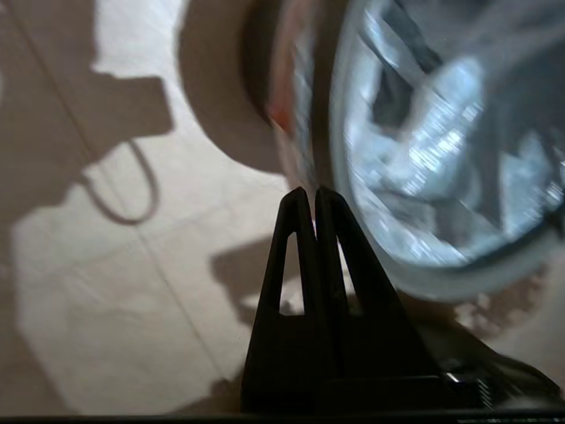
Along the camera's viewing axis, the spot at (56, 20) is 0.36 m out.
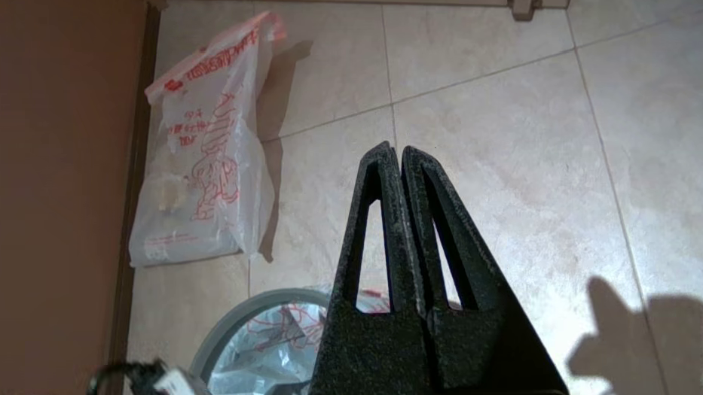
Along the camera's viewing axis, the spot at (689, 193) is 0.58 m out.
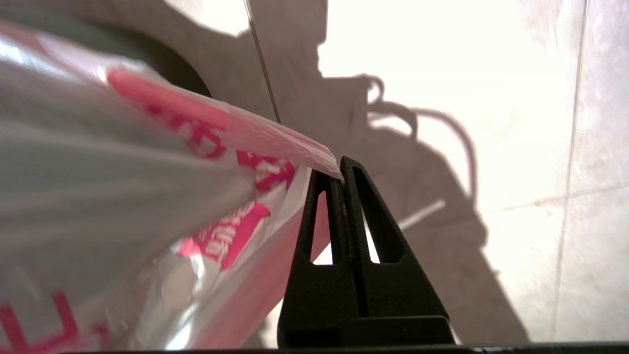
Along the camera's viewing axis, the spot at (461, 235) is 0.39 m out.
